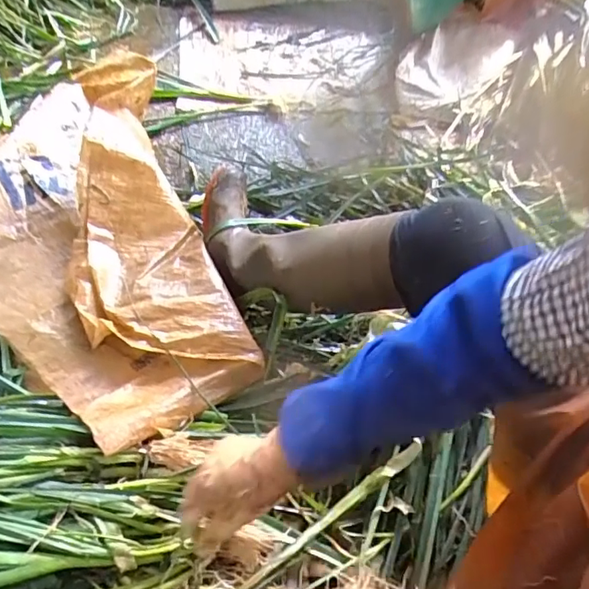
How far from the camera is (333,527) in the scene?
24.91 inches

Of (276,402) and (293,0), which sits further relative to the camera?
(293,0)

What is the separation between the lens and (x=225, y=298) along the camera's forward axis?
798 mm

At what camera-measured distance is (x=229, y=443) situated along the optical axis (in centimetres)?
49.5

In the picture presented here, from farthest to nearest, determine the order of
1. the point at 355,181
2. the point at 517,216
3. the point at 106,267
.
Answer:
the point at 355,181, the point at 517,216, the point at 106,267

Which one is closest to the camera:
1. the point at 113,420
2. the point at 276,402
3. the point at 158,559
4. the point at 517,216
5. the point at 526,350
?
the point at 526,350

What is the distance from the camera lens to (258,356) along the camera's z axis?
770 mm

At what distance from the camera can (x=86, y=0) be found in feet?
4.301

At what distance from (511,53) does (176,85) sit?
0.986 meters

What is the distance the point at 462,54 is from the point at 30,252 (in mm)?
1257

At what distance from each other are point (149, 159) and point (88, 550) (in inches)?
25.68

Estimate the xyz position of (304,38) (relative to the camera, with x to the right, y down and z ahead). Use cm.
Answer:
(2.3, -67.7, 142.4)

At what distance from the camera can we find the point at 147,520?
0.577m

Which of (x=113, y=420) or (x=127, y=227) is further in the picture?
(x=127, y=227)

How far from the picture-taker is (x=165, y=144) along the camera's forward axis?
1.118 meters

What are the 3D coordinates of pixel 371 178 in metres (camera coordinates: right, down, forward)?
(0.152, -0.228, 1.056)

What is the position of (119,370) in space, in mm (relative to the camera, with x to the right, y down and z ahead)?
(-254, 110, 744)

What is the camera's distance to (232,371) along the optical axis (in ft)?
2.429

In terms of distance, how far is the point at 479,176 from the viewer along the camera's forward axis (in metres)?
1.109

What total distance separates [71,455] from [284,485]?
0.303 m

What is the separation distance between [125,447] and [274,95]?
0.928 meters

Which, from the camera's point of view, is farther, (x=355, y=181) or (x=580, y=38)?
(x=580, y=38)

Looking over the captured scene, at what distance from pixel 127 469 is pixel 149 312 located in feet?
0.755
